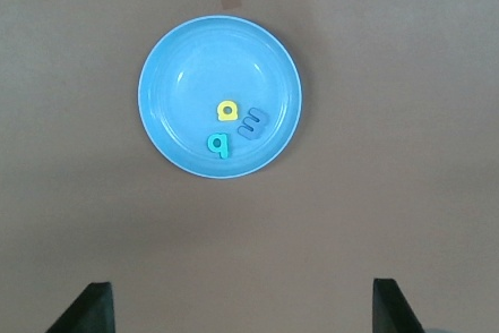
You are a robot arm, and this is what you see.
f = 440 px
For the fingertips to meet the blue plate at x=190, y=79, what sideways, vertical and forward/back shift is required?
To get to the blue plate at x=190, y=79: 3.6 inches to the left, 3.2 inches up and 15.4 inches forward.
